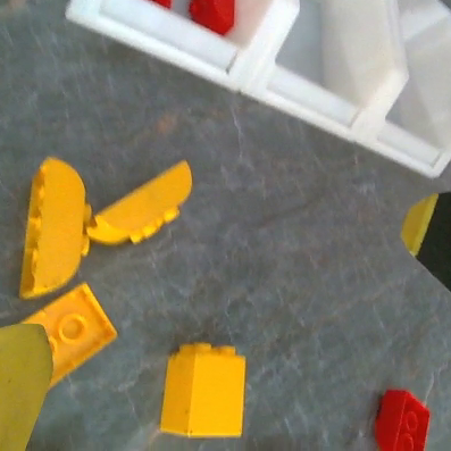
Input: How far apart sideways are the gripper tips and the red brick at pixel (402, 423), and in what direction?
Output: 10.0 cm to the right
Input: What advance is still needed to bring the fingertips level with the yellow brick at pixel (203, 391)?
Output: 8.6 cm
Input: Which side would I find the yellow brick at pixel (203, 391) on relative to my fingers, left or right?
Output: left
Input: how far forward must the claw go to be level with the red brick at pixel (402, 423)
Output: 14.4 cm
